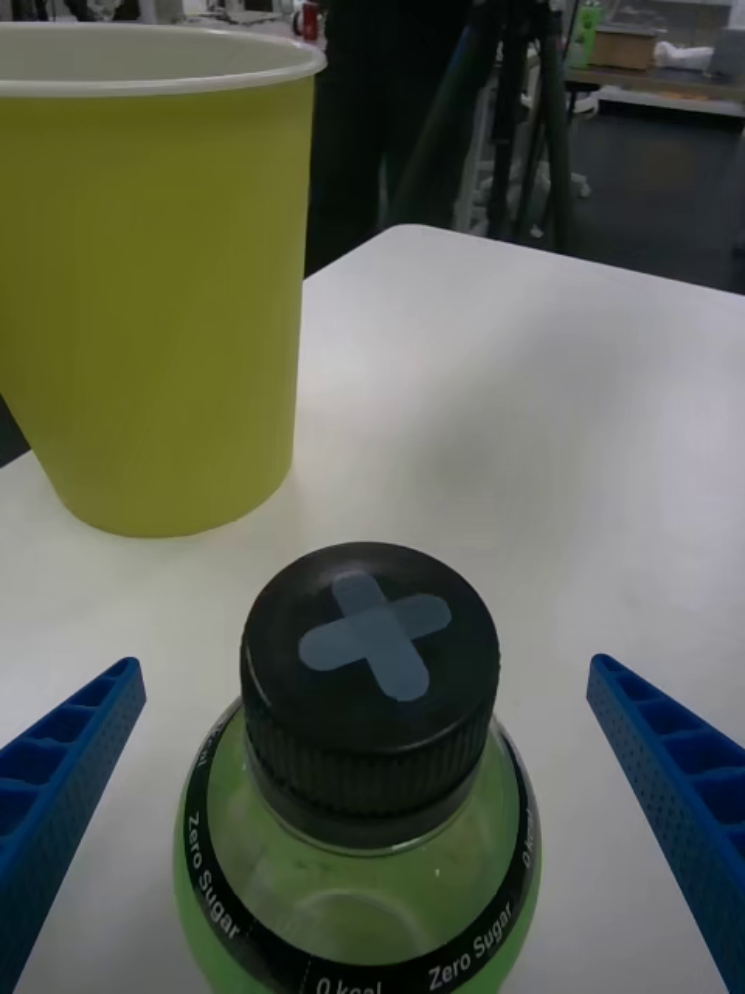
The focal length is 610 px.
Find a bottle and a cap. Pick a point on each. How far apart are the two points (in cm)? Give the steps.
Bottle: pixel (363, 788), depth ≈ 6.3 cm
Cap: pixel (357, 691), depth ≈ 6.4 cm
Offset across the image ≈ 1.0 cm
Depth offset = 6.4 − 6.3 = 0.1 cm
Total distance = √(offset across the image² + depth offset²) = √(1.0² + 0.1²) = 1.0 cm
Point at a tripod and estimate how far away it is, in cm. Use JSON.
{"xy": [480, 42], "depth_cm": 120.1}
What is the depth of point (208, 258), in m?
0.257
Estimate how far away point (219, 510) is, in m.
0.362
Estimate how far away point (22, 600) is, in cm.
32.3
